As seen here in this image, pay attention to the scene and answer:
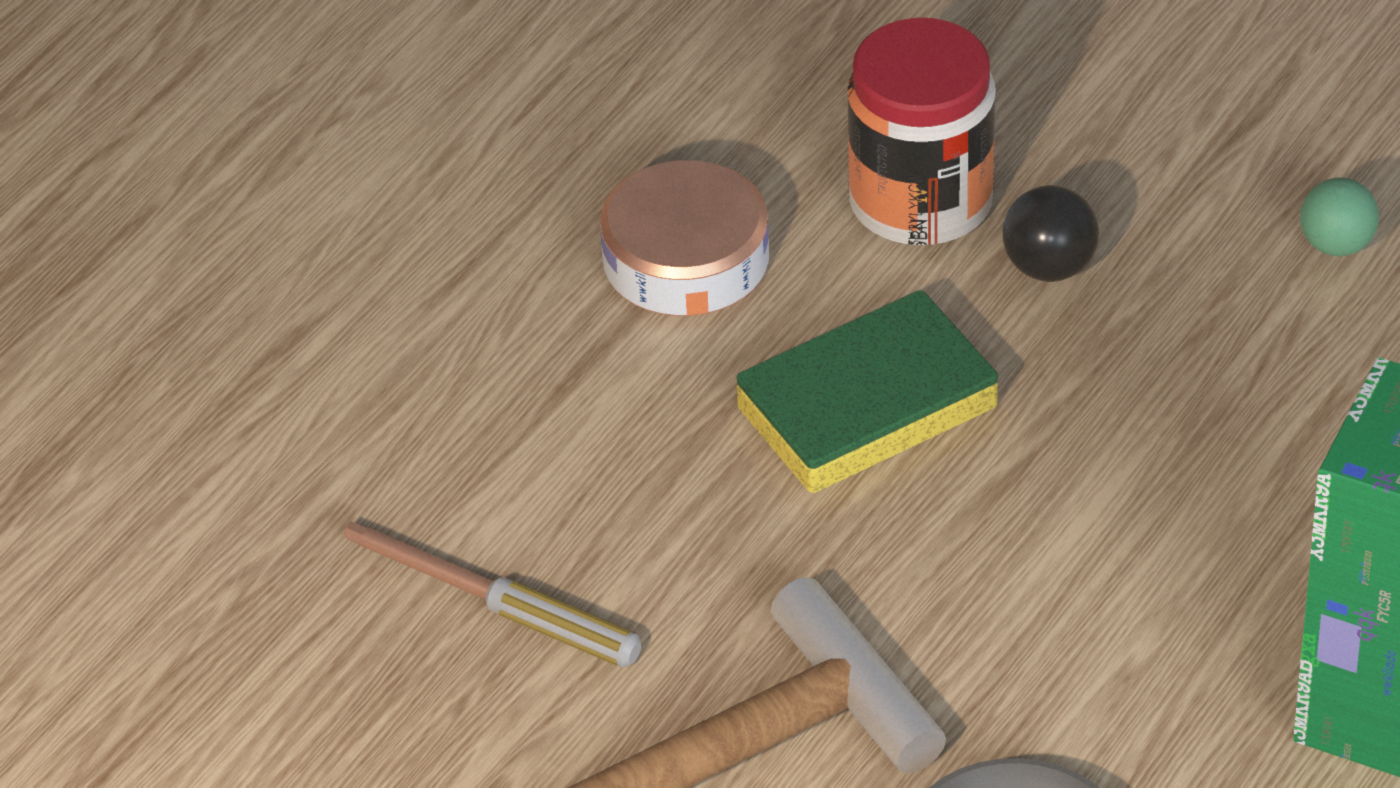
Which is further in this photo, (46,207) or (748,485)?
(46,207)

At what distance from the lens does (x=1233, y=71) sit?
2.507 meters

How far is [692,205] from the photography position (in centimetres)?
240.2

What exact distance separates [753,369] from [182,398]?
11.30 inches

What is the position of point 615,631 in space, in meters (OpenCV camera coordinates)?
(-0.040, 0.112, 2.234)

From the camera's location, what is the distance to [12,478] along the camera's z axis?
92.02 inches

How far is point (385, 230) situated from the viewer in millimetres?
2447

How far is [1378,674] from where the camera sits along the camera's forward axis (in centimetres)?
213.7

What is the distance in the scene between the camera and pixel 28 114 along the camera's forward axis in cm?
251.5

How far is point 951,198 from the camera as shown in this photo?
2.398 metres

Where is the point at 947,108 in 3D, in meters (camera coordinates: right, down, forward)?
(0.123, -0.142, 2.356)

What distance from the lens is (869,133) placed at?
93.58 inches

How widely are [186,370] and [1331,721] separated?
608 millimetres

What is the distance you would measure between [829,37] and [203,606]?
1.631 feet

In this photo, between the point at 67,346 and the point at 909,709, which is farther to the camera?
the point at 67,346

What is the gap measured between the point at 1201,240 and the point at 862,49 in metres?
0.202

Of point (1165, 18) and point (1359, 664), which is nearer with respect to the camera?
point (1359, 664)
